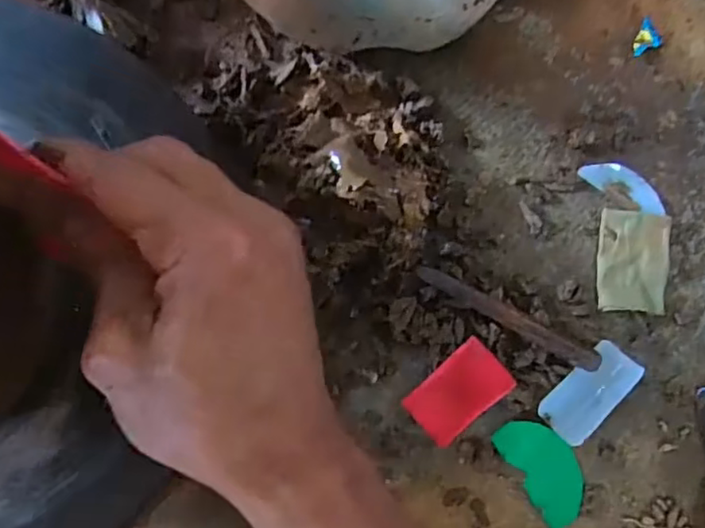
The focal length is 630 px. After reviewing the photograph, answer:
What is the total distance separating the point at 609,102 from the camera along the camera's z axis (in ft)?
1.53

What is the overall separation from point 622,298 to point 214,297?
0.34m

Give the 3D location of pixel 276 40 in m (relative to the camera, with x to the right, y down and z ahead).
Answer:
(-0.054, -0.167, 0.495)

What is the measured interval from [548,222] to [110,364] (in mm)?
335

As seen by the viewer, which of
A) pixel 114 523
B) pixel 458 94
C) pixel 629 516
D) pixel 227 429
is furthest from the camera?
pixel 458 94

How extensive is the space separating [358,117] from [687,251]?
10.54 inches

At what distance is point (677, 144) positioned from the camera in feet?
1.51

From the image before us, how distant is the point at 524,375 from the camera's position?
1.457 feet

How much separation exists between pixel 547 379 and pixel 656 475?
10.8cm

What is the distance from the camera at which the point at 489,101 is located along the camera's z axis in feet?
1.57

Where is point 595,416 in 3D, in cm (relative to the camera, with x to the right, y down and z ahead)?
(17.2, 10.8, 42.0)

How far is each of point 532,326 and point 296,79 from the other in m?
0.25

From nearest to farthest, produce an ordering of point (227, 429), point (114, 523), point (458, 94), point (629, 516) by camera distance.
1. point (227, 429)
2. point (114, 523)
3. point (629, 516)
4. point (458, 94)

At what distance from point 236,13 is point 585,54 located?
0.27 metres

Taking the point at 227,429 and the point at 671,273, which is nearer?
the point at 227,429

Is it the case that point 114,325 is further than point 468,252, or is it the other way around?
point 468,252

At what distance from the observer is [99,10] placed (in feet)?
1.56

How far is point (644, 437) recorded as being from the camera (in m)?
0.43

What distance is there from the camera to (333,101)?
1.552 feet

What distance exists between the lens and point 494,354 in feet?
1.44

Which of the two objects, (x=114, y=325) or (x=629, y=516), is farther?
(x=629, y=516)

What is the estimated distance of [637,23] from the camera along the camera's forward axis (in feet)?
1.55

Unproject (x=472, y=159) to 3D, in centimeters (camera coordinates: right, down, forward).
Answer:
(9.1, -7.8, 46.8)
